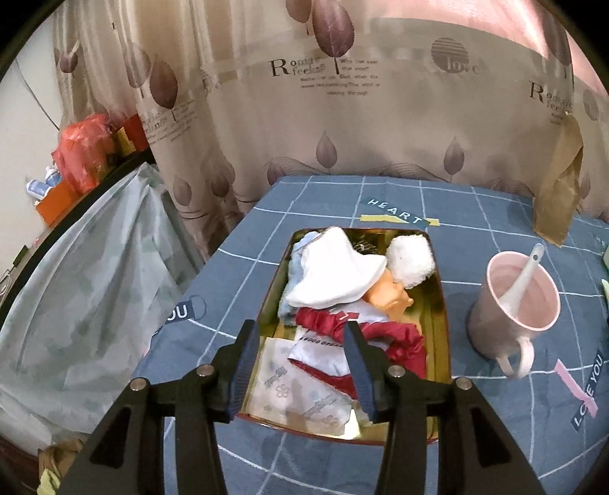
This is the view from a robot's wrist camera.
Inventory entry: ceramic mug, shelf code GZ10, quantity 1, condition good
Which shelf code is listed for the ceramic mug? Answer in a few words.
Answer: GZ10
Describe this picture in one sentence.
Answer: A black two-fingered gripper reaches toward a gold tray of cloths and small items on a table with a blue checked cover, with a pink mug to the right and a patterned curtain behind.
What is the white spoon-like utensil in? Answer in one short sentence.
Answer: It is in the pink mug.
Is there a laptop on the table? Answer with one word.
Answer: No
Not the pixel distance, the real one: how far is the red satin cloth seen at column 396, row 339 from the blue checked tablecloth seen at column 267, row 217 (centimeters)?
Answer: approx 33.9 cm
